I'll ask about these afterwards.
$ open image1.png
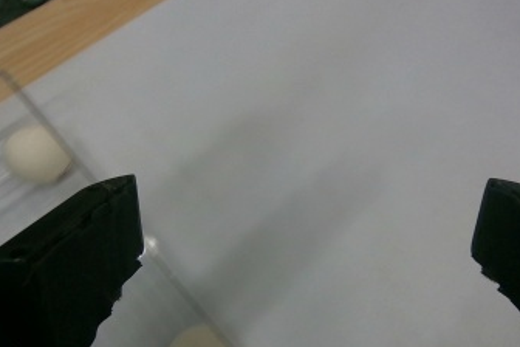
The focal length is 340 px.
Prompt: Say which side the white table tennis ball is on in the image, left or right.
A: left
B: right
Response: A

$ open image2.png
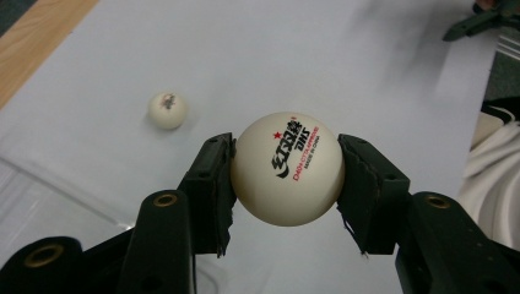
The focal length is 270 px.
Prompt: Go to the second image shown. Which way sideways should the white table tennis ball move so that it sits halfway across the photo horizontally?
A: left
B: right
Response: B

